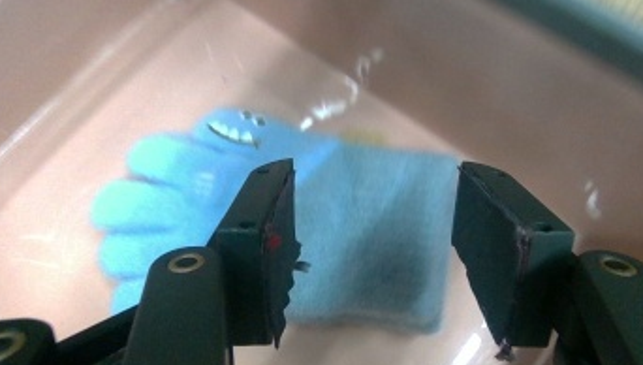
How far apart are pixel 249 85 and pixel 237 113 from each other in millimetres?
31

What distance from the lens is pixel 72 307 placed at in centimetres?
17.5

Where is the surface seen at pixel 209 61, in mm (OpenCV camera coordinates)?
(-56, -61, 207)

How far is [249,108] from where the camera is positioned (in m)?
0.194

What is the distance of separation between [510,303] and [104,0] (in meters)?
0.207

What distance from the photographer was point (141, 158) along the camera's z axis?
0.173 metres

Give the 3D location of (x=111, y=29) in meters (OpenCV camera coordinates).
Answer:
(-0.102, -0.075, 0.201)

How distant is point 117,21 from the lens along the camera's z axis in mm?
201

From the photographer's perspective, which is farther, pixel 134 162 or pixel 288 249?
pixel 134 162

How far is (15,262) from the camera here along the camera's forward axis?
0.606 ft

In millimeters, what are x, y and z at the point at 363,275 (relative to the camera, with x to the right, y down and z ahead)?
(15, 33, 144)

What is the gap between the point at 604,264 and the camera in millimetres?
67

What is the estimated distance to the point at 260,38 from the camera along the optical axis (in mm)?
205

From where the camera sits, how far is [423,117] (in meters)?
0.174

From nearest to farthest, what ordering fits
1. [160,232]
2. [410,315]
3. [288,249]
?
[288,249], [410,315], [160,232]

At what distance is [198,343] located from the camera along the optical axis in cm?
5.4

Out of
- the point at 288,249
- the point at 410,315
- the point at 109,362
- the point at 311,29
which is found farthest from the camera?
the point at 311,29

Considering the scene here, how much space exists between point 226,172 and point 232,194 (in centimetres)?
1.0

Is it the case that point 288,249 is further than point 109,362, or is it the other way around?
point 288,249

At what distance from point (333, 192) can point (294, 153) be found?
0.077ft

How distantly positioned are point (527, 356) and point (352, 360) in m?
0.066

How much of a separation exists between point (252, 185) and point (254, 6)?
0.138 m

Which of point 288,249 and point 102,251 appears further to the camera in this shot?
point 102,251
